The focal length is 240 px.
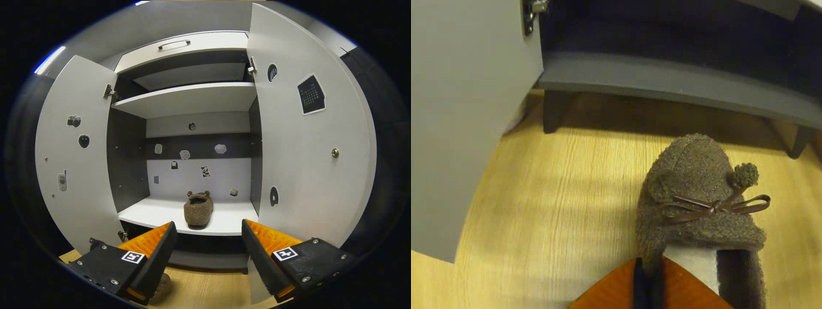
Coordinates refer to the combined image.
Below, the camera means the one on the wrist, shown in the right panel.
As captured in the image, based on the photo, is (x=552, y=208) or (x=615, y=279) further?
(x=552, y=208)

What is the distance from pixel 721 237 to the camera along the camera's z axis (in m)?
0.123

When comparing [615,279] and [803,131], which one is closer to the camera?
[615,279]

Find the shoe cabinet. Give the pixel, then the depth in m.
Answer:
(684, 86), 0.251 m

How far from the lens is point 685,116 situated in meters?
0.387

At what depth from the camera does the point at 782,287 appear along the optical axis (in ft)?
0.667

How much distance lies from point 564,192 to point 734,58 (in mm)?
353

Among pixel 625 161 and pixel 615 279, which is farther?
pixel 625 161

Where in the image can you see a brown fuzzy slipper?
(703,199)

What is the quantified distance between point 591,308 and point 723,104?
258mm

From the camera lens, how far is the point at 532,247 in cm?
24.0

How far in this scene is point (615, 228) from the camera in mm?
262

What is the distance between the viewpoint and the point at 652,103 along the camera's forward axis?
15.80 inches

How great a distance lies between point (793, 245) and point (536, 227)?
35.5cm

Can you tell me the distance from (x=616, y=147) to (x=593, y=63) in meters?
0.136

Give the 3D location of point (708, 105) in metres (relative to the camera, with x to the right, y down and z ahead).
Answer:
(0.105, -0.066, 0.249)

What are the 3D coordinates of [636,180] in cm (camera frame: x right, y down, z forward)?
(2.5, 3.8, 30.4)

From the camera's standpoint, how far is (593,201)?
0.282 meters

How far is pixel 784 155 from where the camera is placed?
0.343 m
